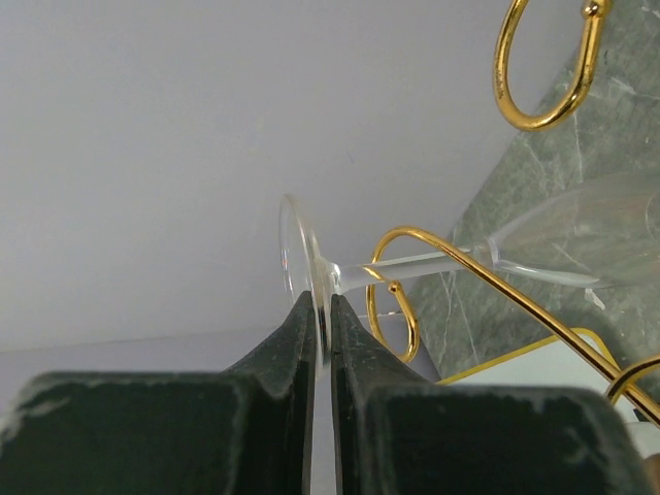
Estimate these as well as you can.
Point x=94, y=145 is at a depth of 14.3 in.
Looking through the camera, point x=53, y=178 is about 14.7 in away.
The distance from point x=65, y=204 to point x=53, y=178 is 1.2 in.
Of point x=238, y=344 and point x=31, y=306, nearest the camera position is point x=31, y=306.
